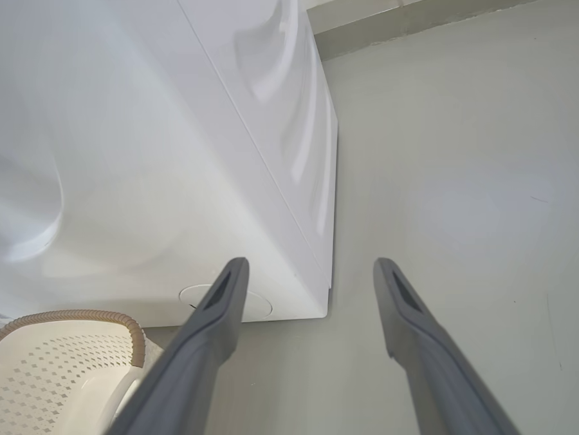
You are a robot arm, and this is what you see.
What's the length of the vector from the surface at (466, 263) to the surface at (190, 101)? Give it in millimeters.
348 mm
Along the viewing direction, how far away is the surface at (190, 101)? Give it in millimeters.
175 mm
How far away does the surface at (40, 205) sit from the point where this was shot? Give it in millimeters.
269 mm
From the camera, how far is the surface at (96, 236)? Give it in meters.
0.271 m
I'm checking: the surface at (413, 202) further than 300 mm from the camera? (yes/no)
yes
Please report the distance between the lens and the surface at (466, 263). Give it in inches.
14.3 in
